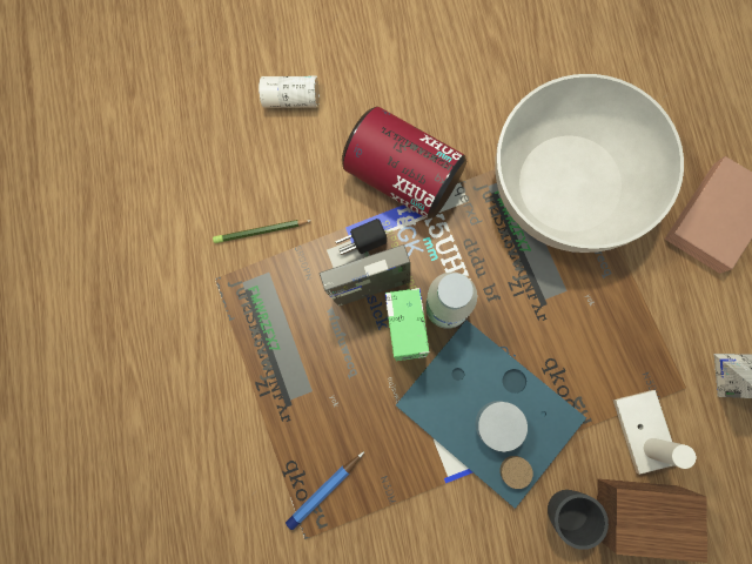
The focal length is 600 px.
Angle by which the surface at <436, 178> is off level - 13 degrees
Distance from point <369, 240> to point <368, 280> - 3 in
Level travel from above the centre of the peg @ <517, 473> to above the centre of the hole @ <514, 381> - 3 in
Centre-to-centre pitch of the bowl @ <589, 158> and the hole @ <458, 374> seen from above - 9 in
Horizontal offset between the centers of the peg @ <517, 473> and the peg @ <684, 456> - 5 in
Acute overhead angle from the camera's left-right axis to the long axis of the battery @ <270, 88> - 1 degree
